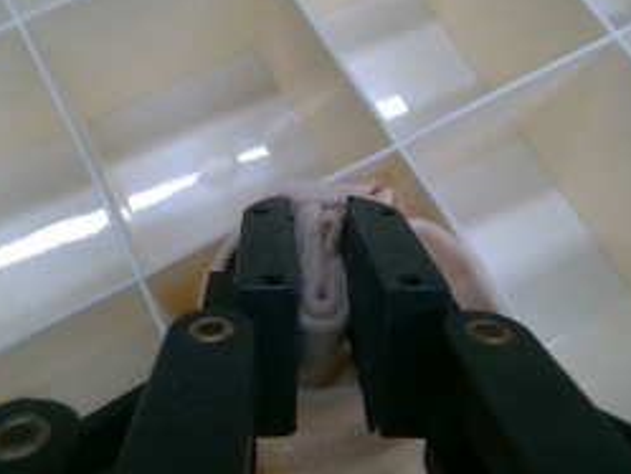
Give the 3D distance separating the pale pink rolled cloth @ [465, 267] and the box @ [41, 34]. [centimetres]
around 10.4 centimetres
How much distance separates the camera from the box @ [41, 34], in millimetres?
around 118 millimetres
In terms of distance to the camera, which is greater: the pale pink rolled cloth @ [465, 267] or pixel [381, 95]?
pixel [381, 95]
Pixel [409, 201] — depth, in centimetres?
around 10.9 centimetres
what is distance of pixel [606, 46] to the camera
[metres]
around 0.126 metres
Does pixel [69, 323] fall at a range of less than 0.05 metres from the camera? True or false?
false
